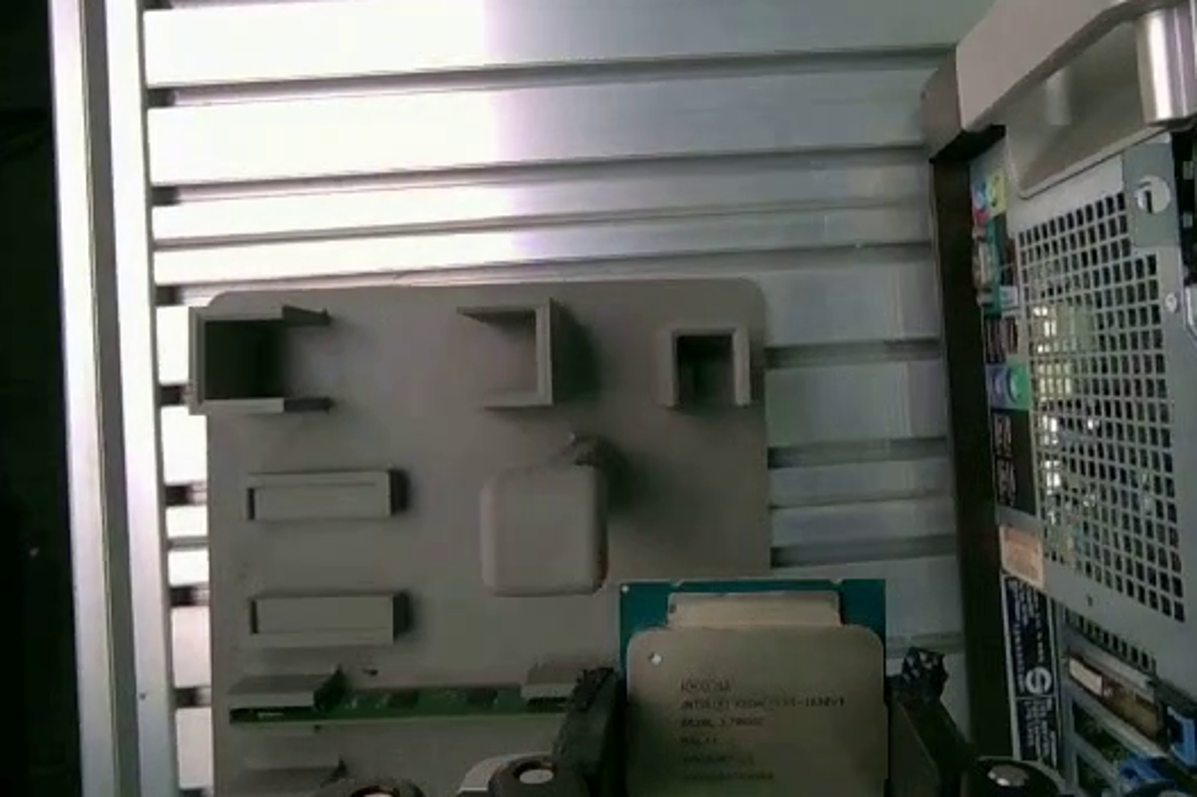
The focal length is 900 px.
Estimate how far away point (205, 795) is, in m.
0.352
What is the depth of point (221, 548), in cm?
34.8
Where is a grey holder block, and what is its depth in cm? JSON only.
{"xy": [705, 359], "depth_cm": 34.5}
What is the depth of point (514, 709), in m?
0.328
